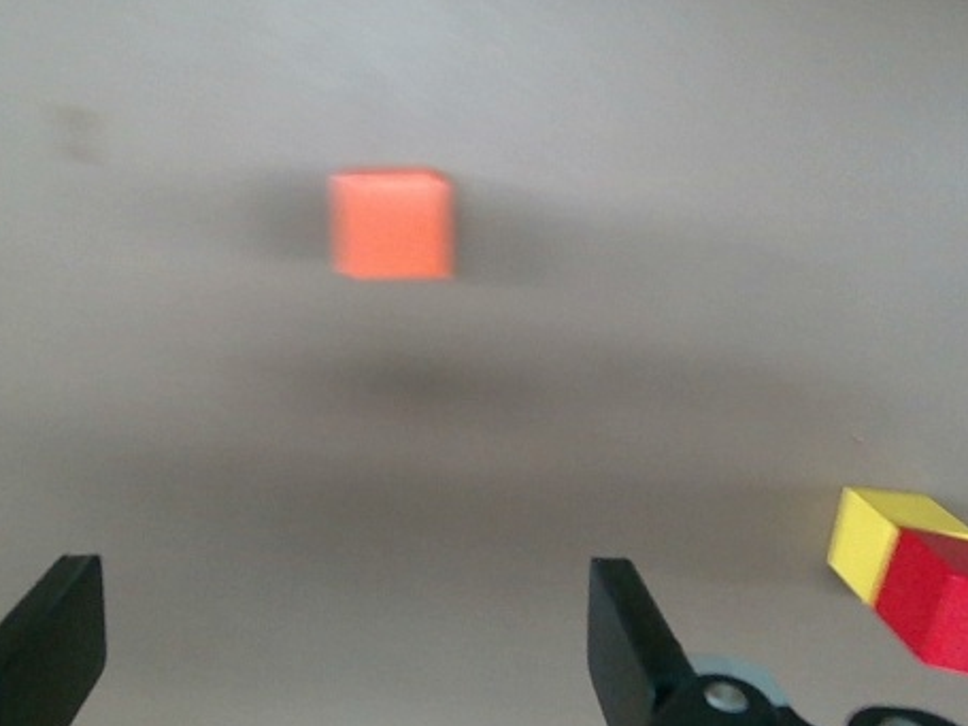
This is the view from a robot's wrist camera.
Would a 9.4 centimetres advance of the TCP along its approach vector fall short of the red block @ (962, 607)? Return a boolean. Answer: True
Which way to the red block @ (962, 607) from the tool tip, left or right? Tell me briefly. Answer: Going by the photo, right.
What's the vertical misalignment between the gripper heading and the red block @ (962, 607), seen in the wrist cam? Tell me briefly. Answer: Target offset 11.8 centimetres down.
